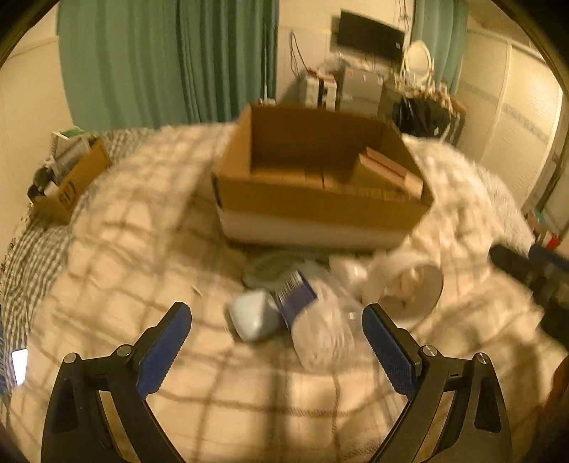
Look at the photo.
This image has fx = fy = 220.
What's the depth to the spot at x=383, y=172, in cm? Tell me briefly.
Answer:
From the lens, the spot at x=383, y=172 is about 19 cm away.
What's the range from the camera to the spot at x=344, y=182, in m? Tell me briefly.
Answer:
Relative to the camera, the spot at x=344, y=182 sits at a depth of 0.33 m.
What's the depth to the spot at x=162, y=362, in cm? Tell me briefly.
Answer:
The camera sees the spot at x=162, y=362 at a depth of 7 cm.
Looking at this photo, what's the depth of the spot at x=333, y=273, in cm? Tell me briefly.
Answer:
In camera coordinates, the spot at x=333, y=273 has a depth of 22 cm.
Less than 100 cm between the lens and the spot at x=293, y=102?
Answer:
No
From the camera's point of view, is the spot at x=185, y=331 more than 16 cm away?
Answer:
No
